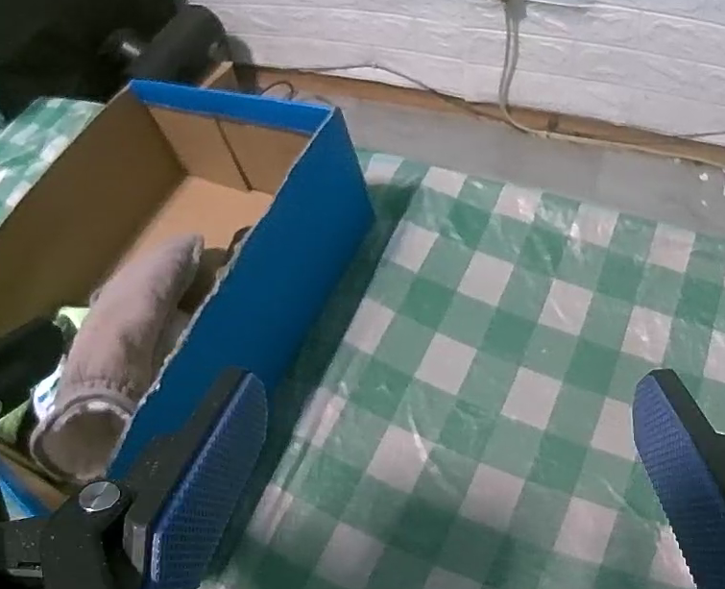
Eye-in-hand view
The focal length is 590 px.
1. I'd like to know the distance between point (447, 212) and point (71, 182). Answer in m. Leave out the unit.
0.305
2. Say the depth of point (168, 553). Answer in m. Leave out the unit.
0.079
3. In this picture, how far from the camera is point (276, 431)? Answer in m. Leave out the unit.
0.368
4. How far does point (524, 209) lie from the point of view of this shot? Answer in m. Leave out the unit.
0.420
5. Estimate the camera's range to point (351, 251). Answer in m. Leave out the unit.
0.431
6. What's the z-distance of point (447, 212) from the camera? Answer in m. Leave out the unit.
0.431
7. Of point (514, 114) and point (71, 182), which one is farther from the camera?
point (514, 114)
